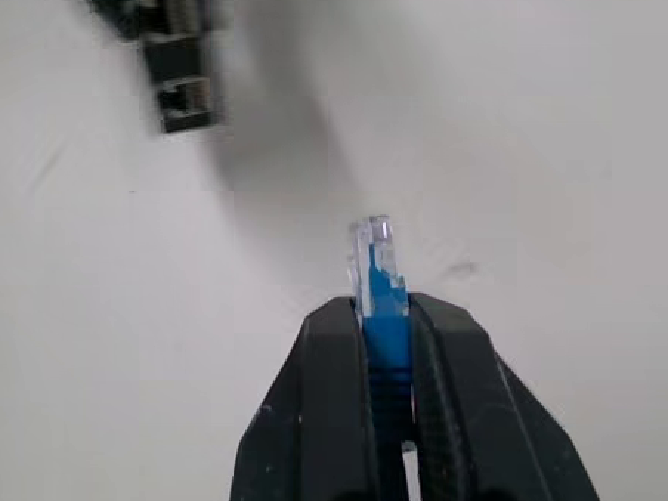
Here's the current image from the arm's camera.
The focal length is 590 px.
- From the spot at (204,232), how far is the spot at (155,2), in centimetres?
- Looks like 6.8 centimetres.
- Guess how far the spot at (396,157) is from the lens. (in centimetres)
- The spot at (396,157) sits about 17.7 centimetres away.
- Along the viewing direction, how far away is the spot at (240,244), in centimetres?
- That's 17.0 centimetres.
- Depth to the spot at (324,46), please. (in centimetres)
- Maybe 20.3 centimetres.
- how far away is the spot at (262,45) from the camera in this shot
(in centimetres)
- Depth: 20.8 centimetres.
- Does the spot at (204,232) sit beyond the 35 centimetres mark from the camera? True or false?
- false
